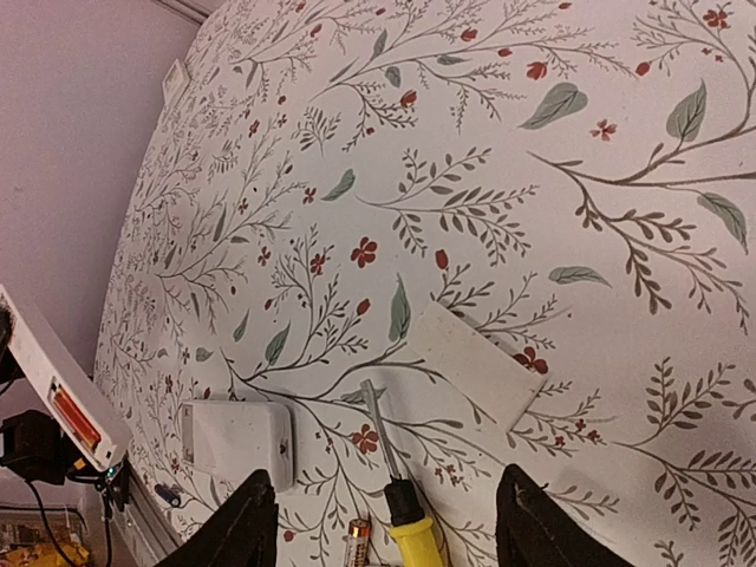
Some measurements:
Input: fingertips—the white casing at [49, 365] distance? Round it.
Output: It's 22 centimetres.
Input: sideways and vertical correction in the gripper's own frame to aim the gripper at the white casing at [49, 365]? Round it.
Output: You'd move 20 centimetres left and 4 centimetres down.
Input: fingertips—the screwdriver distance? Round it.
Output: It's 7 centimetres.
